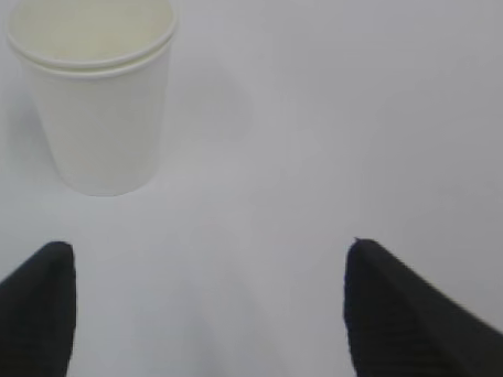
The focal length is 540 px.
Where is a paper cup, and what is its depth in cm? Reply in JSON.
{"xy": [89, 38], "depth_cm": 25.2}
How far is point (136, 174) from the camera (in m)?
0.257
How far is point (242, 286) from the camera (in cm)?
22.5
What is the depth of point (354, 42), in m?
0.369
